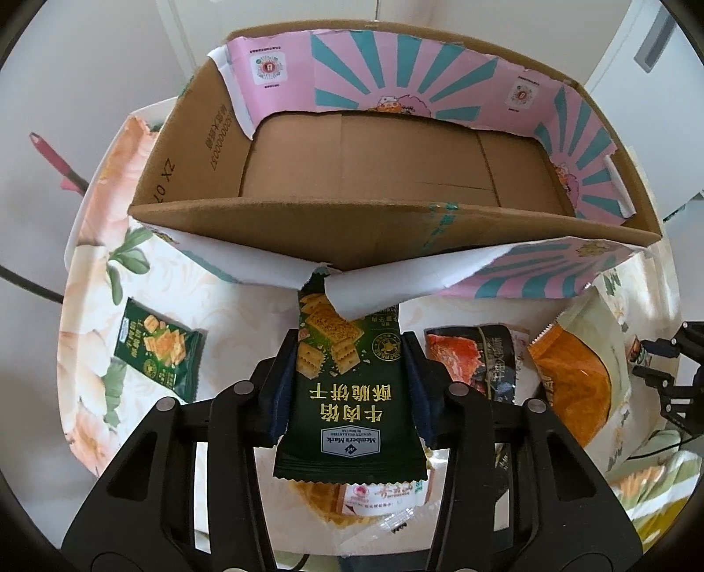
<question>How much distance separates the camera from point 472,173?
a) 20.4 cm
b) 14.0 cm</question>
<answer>a)</answer>
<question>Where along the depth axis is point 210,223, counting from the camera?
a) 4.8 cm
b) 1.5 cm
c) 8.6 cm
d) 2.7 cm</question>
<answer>c)</answer>
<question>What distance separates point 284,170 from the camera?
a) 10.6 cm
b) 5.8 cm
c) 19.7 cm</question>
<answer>c)</answer>
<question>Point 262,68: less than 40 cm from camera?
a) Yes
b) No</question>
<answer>a)</answer>
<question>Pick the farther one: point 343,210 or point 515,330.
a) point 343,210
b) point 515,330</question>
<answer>b)</answer>
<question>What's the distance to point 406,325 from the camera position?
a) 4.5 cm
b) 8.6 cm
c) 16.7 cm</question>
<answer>c)</answer>
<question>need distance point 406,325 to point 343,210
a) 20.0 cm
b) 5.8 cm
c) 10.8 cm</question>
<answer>c)</answer>
